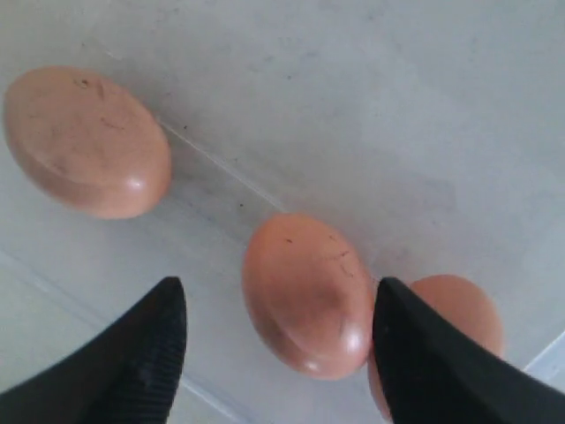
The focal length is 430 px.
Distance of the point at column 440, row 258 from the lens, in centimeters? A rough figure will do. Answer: Approximately 18 centimeters.
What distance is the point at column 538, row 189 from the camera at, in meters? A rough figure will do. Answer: Approximately 0.17 meters.
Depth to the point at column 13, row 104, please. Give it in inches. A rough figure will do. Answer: Approximately 5 inches.
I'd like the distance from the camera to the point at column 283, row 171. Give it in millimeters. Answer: Approximately 179 millimeters.
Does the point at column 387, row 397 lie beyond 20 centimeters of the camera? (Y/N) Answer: N.
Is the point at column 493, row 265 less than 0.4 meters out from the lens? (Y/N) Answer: Y.
